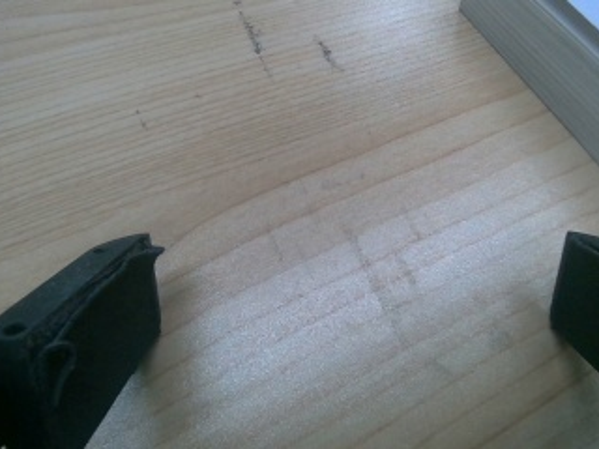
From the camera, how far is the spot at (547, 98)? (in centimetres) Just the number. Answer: 12.2
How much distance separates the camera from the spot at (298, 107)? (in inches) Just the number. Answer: 5.0
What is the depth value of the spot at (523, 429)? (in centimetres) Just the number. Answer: 8.7
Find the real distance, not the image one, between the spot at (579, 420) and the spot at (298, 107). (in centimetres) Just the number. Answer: 10.9
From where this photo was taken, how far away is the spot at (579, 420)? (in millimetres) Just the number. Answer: 87
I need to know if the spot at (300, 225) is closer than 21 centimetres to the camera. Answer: Yes
